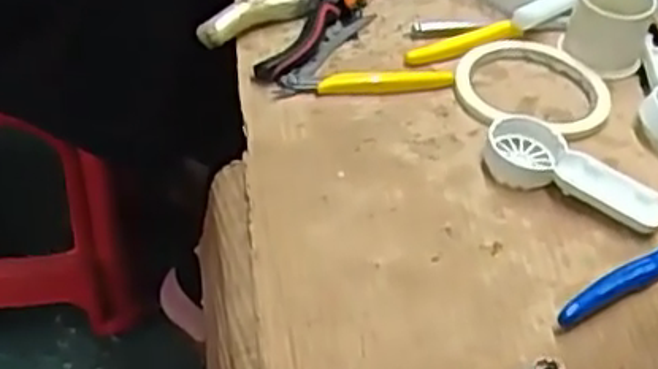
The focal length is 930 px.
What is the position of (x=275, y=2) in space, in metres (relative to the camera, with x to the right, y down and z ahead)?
(-0.037, -0.125, 0.634)

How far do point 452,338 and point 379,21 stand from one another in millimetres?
263

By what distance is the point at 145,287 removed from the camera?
143.9 cm

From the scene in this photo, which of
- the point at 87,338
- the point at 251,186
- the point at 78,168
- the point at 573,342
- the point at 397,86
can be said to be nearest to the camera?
the point at 573,342

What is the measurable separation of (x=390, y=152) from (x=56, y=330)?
0.831 meters

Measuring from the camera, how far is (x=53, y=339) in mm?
1261

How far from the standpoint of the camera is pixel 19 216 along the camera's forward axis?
1.338 metres

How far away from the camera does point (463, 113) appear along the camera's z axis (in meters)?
0.599

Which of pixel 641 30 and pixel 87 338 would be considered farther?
pixel 87 338

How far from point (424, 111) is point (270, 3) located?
0.430 feet

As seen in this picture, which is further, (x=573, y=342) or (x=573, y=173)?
(x=573, y=173)

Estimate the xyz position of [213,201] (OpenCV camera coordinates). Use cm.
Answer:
(-6.9, 1.0, 55.5)

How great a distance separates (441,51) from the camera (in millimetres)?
640

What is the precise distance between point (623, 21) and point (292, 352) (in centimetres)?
32.1

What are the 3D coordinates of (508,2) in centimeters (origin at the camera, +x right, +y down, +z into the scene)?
(12.9, -13.1, 66.8)

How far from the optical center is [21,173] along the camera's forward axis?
4.324 feet

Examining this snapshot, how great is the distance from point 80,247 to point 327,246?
0.677 meters

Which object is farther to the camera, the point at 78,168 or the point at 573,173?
the point at 78,168

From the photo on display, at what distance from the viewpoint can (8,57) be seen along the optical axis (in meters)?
0.852

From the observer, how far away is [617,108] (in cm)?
61.2

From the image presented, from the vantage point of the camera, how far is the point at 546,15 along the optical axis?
65.5 centimetres

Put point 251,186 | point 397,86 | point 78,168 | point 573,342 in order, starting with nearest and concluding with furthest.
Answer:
point 573,342 → point 251,186 → point 397,86 → point 78,168

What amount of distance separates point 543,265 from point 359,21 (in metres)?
0.229
